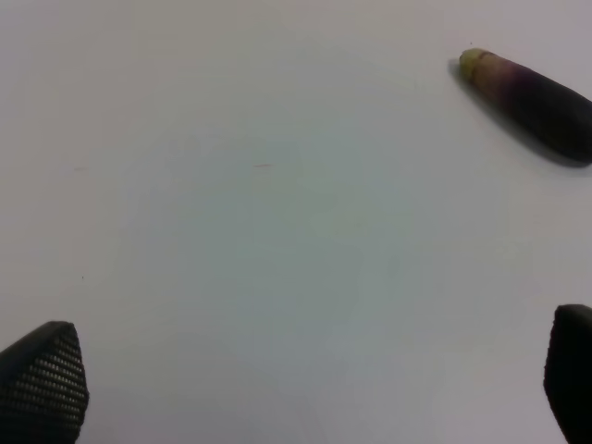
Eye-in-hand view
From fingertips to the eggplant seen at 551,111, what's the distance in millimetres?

400

